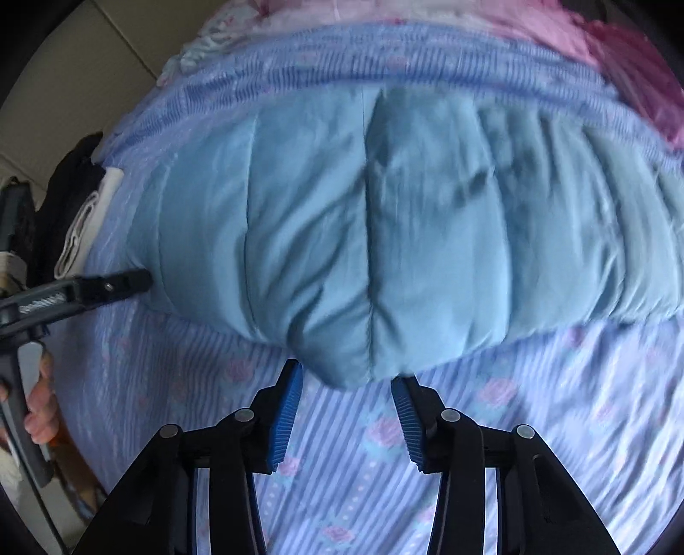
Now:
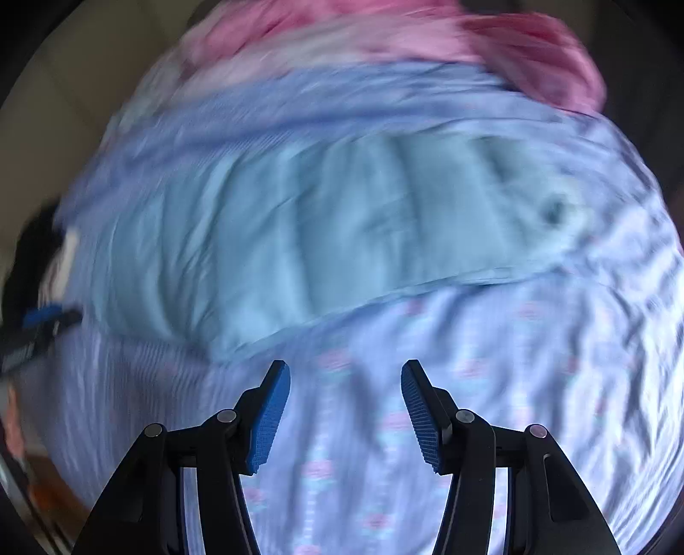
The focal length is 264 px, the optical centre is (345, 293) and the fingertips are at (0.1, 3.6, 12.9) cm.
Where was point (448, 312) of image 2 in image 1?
[597, 348]
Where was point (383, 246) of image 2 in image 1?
[597, 264]
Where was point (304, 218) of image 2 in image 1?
[510, 202]
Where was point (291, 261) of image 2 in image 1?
[506, 259]
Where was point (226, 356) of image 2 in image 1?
[369, 379]
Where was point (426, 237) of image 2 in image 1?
[632, 264]
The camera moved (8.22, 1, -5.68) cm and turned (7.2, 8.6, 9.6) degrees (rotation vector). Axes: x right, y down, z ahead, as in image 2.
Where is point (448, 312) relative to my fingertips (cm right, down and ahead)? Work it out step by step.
Same point in image 1: (597, 348)
Lens distortion: too large to triangulate
Depth ≈ 18.8 cm
Right of the camera ≈ 7.7 cm
Down from the camera ≈ 1.4 cm
From the fingertips = (right, down, depth) - fingertips = (7.7, 1.4, 18.8) - (0.1, 3.6, 12.9) = (7.6, -2.2, 5.9) cm
Between the fingers? no
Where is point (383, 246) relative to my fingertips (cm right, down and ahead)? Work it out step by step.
Same point in image 1: (597, 264)
Lens distortion: too large to triangulate
Depth ≈ 16.7 cm
Right of the camera = (x - centre x) × depth / focal length = (383 - 345) × 16.7 / 264 = 2.4 cm
Down from the camera = (y - centre y) × depth / focal length = (246 - 293) × 16.7 / 264 = -3.0 cm
From the fingertips = (right, down, depth) - fingertips = (2.4, -3.0, 16.7) - (0.1, 3.6, 12.9) = (2.3, -6.6, 3.8) cm
Between the fingers? no
